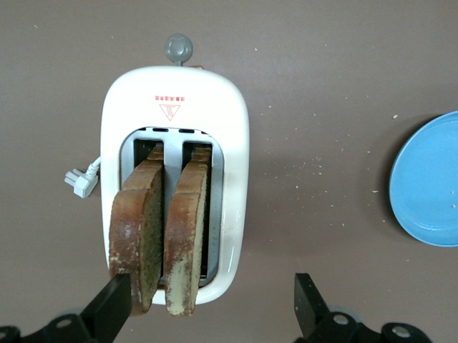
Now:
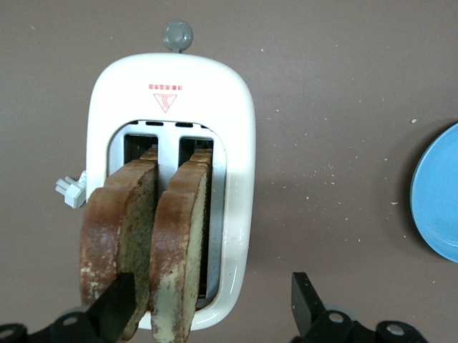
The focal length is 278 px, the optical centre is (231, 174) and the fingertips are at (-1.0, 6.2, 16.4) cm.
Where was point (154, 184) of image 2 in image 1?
[161, 182]
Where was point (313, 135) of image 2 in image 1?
[303, 129]
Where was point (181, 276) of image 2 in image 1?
[189, 262]
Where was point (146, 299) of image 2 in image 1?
[157, 279]
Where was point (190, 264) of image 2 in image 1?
[195, 251]
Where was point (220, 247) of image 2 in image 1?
[218, 235]
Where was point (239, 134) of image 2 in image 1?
[235, 139]
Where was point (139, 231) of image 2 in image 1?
[152, 224]
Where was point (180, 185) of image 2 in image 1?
[186, 187]
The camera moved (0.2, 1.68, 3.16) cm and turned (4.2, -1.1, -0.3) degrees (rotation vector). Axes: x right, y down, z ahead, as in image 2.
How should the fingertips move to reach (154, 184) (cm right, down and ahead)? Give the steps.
Match in image 1: (161, 182)
Lens distortion: small
Without the rotation = (161, 182) rotated by (-4.2, 1.1, 0.3) degrees = (166, 202)
Disparity in y = 202 − 184 = 18 px
Pixels from centre = 202 − 174 = 28 px
Depth = (focal length × move down − pixels from centre × move ahead) / disparity = (278 × 1.68 − 28 × 3.16) / 18 = (467.04 − 88.48) / 18 = 378.56 / 18 = 21.0 cm
Right of the camera = (x − centre x) × depth / focal length = (154 − 231) × 21.0 / 278 = -5.8 cm
Down from the camera = (y − centre y) × depth / focal length = (184 − 174) × 21.0 / 278 = 0.8 cm
From the fingertips = (right, down, depth) − fingertips = (-5.8, 0.8, 21.0) − (-1.0, 6.2, 16.4) = (-4.8, -5.4, 4.6) cm
Between the fingers? no
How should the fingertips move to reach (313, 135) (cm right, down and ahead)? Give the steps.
Match in image 1: (303, 129)
Lens distortion: small
Without the rotation = (303, 129) rotated by (-4.2, 1.1, 0.3) degrees = (308, 150)
Disparity in y = 150 − 135 = 15 px
Pixels from centre = 150 − 174 = -24 px
Depth = (focal length × move down − pixels from centre × move ahead) / disparity = (278 × 1.68 − (-24) × 3.16) / 15 = (467.04 − (-75.84)) / 15 = 542.88 / 15 = 36.2 cm
Right of the camera = (x − centre x) × depth / focal length = (313 − 231) × 36.2 / 278 = 10.7 cm
Down from the camera = (y − centre y) × depth / focal length = (135 − 174) × 36.2 / 278 = -5.1 cm
From the fingertips = (right, down, depth) − fingertips = (10.7, -5.1, 36.2) − (-1.0, 6.2, 16.4) = (11.7, -11.3, 19.8) cm
Between the fingers? no
